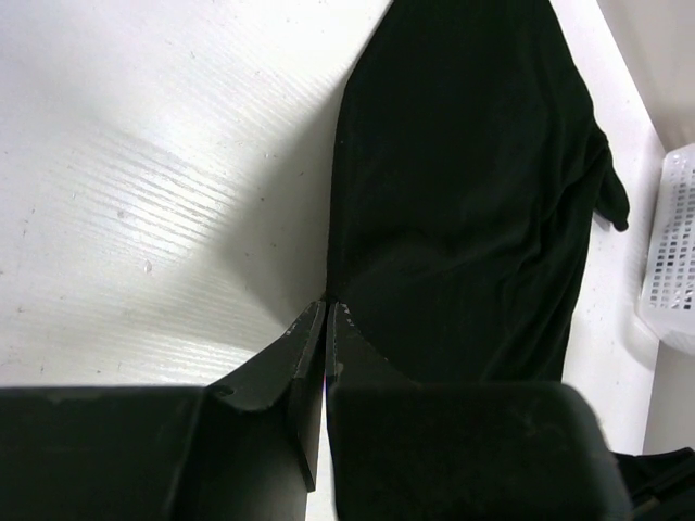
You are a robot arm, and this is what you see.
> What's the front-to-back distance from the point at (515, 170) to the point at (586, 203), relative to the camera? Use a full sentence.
Compared with the point at (515, 170), the point at (586, 203) is farther from the lens by 8.3 centimetres.
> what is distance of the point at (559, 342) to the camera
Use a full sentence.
Relative to the camera, the point at (559, 342) sits at a depth of 43.6 centimetres.
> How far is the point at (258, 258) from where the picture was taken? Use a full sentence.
Looking through the camera, the point at (258, 258) is about 21.7 centimetres away.
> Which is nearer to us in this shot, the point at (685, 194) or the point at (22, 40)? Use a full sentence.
Of the point at (685, 194) and the point at (22, 40), the camera is closer to the point at (22, 40).
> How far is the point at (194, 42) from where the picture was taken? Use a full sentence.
Relative to the camera, the point at (194, 42) sits at a depth of 19.1 centimetres.
